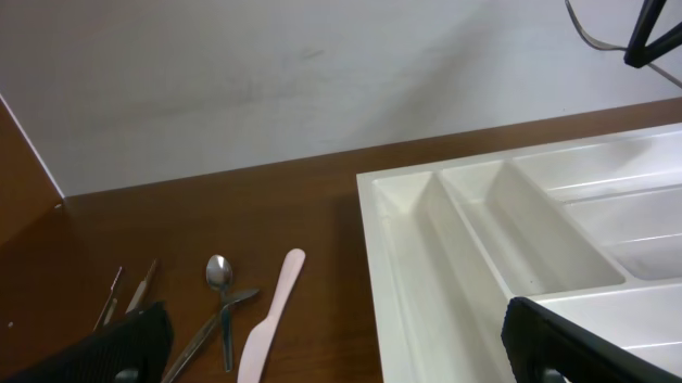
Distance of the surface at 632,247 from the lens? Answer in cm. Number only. 32.4
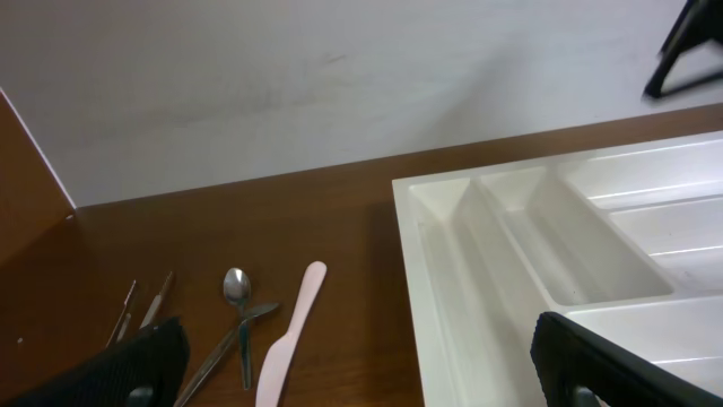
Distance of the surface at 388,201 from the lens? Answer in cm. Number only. 49.4
